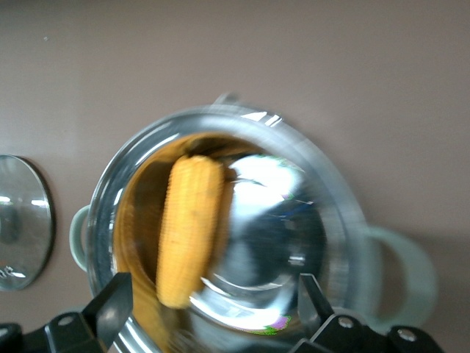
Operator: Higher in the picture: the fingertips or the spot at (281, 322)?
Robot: the fingertips
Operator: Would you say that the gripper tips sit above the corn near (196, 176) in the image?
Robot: no
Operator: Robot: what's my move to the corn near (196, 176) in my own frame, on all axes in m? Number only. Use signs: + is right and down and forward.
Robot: [-0.029, -0.046, +0.134]
